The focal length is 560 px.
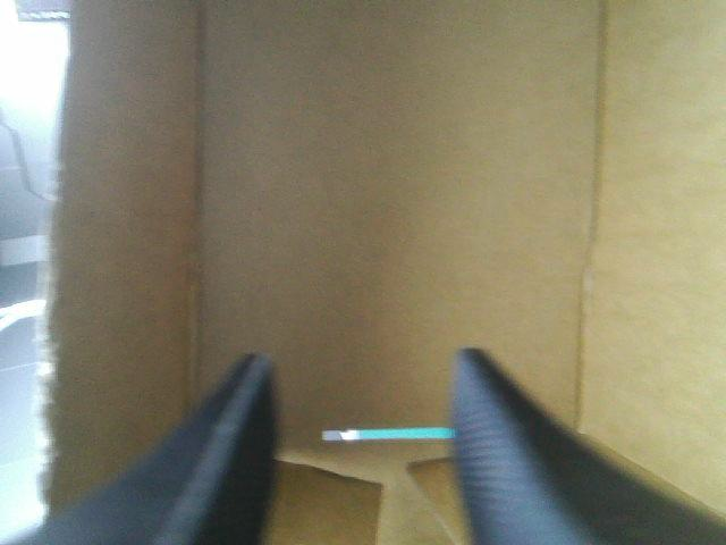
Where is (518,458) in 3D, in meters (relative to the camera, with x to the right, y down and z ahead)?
(0.022, 0.029, 0.077)

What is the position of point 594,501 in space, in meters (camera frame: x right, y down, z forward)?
(0.027, 0.030, 0.066)

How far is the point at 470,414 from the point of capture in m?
0.100

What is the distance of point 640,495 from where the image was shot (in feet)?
0.222

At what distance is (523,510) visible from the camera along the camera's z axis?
0.237ft

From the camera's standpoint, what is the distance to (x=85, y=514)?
0.210 feet

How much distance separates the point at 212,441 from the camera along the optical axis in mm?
82

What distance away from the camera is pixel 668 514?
6.3cm

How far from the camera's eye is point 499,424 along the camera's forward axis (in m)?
0.086

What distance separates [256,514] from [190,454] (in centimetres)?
2.9

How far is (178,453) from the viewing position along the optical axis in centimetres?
7.9
